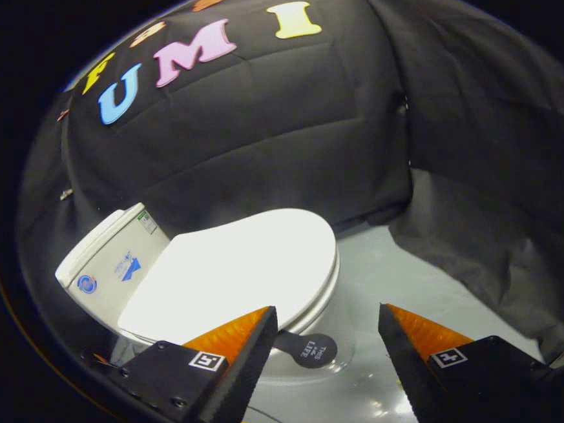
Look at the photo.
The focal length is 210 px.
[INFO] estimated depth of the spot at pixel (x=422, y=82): 17.5 in
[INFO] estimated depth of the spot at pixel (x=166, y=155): 31.6 in
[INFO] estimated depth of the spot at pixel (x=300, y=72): 23.9 in
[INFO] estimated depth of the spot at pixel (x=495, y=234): 15.3 in
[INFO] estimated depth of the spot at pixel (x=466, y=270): 20.1 in
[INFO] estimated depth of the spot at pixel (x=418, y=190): 29.8 in
